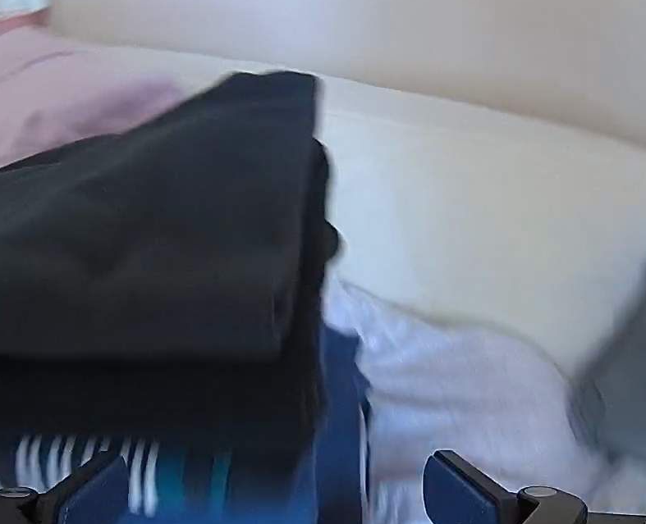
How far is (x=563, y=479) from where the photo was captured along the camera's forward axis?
487 millimetres

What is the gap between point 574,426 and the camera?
514 millimetres

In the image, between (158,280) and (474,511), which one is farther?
(158,280)

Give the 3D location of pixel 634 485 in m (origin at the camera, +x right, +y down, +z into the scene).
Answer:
(0.291, 0.196, 0.482)

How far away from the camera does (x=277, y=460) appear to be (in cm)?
22.9

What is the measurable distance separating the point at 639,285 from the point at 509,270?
0.432 ft

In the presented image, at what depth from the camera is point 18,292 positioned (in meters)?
0.206

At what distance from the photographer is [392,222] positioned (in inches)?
25.57

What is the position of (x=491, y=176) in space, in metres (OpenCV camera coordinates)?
(0.175, -0.090, 0.614)

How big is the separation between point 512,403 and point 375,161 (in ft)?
1.004

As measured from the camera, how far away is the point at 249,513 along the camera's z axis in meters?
0.244

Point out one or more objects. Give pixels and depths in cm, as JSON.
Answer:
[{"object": "bed", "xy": [478, 369], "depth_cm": 54.2}]

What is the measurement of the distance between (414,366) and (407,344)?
0.028 m

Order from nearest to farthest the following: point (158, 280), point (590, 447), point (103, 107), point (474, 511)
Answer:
point (474, 511), point (158, 280), point (590, 447), point (103, 107)

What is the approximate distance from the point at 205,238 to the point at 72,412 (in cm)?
8.6

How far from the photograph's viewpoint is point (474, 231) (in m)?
0.605

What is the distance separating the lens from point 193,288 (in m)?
0.208

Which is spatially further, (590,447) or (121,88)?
(121,88)
